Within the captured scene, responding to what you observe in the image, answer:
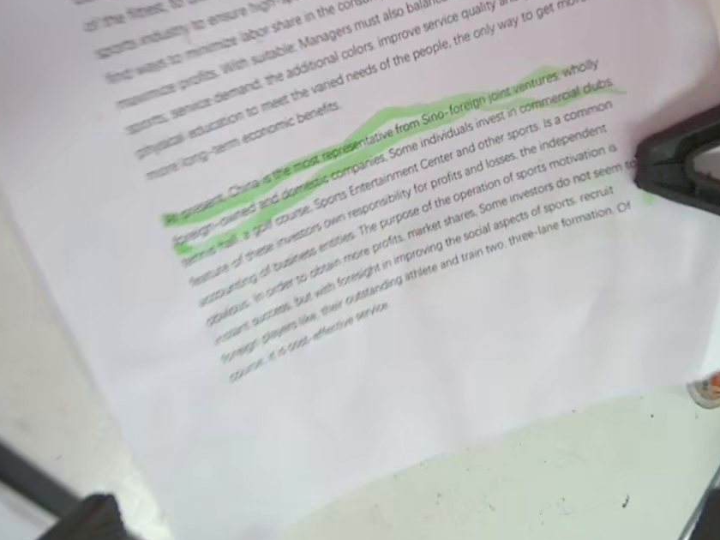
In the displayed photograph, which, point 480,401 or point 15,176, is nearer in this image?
point 15,176

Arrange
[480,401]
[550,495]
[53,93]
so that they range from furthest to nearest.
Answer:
[550,495], [480,401], [53,93]

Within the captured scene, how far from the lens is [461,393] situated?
233mm

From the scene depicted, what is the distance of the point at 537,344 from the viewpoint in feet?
0.787

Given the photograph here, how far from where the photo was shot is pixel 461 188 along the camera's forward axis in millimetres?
204

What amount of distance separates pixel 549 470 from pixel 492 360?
8.4 centimetres

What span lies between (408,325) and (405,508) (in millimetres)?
75

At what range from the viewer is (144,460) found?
180mm

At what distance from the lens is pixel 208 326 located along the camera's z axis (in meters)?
0.179

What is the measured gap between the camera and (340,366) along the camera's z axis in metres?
0.205

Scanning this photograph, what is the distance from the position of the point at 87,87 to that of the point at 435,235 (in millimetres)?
117

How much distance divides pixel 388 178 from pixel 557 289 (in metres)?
0.088

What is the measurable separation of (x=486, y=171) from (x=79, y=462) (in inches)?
6.02

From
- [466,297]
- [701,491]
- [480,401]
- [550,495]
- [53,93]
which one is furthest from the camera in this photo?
[701,491]

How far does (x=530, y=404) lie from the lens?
25.3 cm

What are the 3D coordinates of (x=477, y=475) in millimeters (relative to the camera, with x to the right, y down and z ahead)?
(52, 82, 258)

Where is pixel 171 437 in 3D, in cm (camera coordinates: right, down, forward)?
(-5.6, 4.6, 18.2)

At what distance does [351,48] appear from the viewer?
0.177 metres

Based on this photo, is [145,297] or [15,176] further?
[145,297]

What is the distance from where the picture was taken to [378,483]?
0.749ft

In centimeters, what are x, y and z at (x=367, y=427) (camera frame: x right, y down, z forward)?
(0.4, 5.3, 21.8)

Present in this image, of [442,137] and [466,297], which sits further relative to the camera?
[466,297]

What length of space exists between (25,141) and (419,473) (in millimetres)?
177
